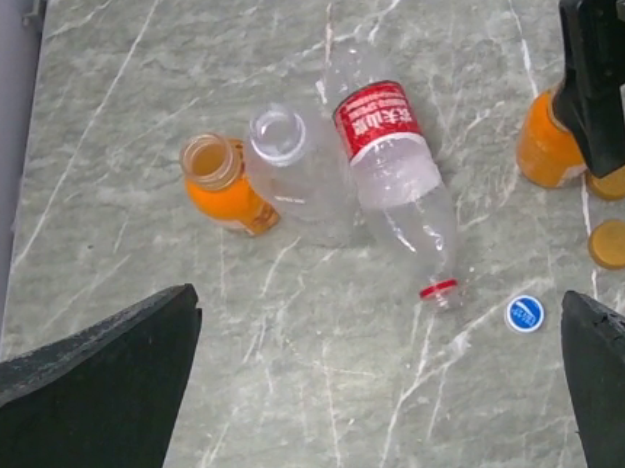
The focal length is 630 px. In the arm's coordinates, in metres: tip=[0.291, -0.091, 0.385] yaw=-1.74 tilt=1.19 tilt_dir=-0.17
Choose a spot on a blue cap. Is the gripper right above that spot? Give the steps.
Blue cap: at (522, 313)
Going straight down, the gripper lands at: (405, 390)
Gap right in the picture ≈ 0.094 m
Gap up in the picture ≈ 0.060 m
Picture right, in the arm's axes = (cos(yaw), sin(yaw)) = (cos(-1.74), sin(-1.74)) = (-0.168, -0.986)
Picture up, in the arm's axes = (-sin(yaw), cos(yaw)) = (0.986, -0.168)
Move = gap right × picture right + gap up × picture up = 0.094 × (-0.168, -0.986) + 0.060 × (0.986, -0.168) = (0.043, -0.103) m
New position = tip + move = (0.291, -0.091) + (0.043, -0.103) = (0.334, -0.194) m
Length of the move = √(0.043² + (-0.103)²) = 0.112 m
Lined up (within 0.02 m)? 0.112 ≥ 0.02, so no
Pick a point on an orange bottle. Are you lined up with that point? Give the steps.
Orange bottle: at (227, 202)
Going straight down, the gripper lands at: (405, 390)
Gap right in the picture ≈ -0.132 m
Gap up in the picture ≈ 0.132 m
Picture right, in the arm's axes = (cos(yaw), sin(yaw)) = (cos(-1.74), sin(-1.74)) = (-0.168, -0.986)
Picture up, in the arm's axes = (-sin(yaw), cos(yaw)) = (0.986, -0.168)
Move = gap right × picture right + gap up × picture up = -0.132 × (-0.168, -0.986) + 0.132 × (0.986, -0.168) = (0.152, 0.108) m
New position = tip + move = (0.291, -0.091) + (0.152, 0.108) = (0.443, 0.017) m
Length of the move = √(0.152² + 0.108²) = 0.186 m
Lined up (within 0.02 m)? 0.186 ≥ 0.02, so no
